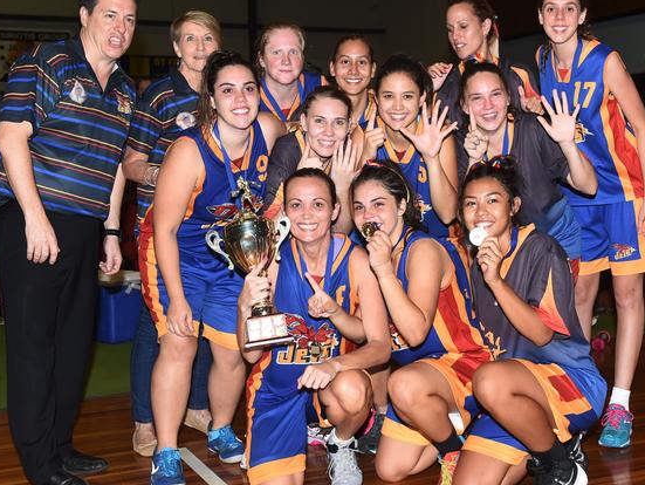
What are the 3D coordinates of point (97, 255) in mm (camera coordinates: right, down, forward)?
(-801, 48, 3114)

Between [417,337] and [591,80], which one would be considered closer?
[417,337]

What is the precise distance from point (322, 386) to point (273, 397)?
1.33 feet

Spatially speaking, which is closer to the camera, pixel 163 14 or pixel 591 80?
pixel 591 80

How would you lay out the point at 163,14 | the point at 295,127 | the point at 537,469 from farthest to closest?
the point at 163,14 → the point at 295,127 → the point at 537,469

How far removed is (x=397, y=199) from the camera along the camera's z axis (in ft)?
10.1

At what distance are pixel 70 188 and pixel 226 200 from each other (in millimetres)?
568

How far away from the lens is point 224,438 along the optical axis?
3484 mm

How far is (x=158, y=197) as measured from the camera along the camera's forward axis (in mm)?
3069

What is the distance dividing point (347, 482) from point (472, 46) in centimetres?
189

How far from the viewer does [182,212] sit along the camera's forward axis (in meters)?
3.09

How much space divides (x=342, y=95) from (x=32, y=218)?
121cm

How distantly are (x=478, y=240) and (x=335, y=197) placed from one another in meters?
0.54

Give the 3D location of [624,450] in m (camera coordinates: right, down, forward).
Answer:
(1.20, 0.82, 3.43)

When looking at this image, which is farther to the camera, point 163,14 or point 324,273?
point 163,14

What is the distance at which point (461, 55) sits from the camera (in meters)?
3.76

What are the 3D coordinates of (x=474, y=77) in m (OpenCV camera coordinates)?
(0.58, -0.63, 3.32)

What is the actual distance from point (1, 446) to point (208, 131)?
1.71 meters

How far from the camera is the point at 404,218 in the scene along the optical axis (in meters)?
3.17

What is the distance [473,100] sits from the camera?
332cm

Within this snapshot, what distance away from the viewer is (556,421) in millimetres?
2822

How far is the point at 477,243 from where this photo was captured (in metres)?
2.82

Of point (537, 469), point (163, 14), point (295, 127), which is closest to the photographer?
point (537, 469)
